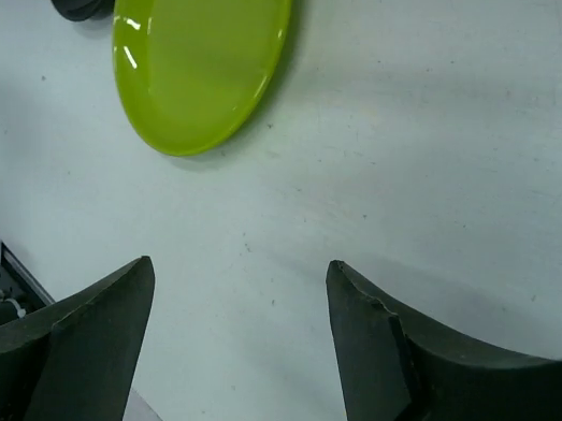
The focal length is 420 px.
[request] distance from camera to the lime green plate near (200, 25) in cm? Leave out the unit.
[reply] 24.6
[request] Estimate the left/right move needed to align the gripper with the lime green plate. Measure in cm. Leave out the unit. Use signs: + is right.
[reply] -2.8
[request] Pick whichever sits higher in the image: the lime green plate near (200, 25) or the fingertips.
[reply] the lime green plate near (200, 25)
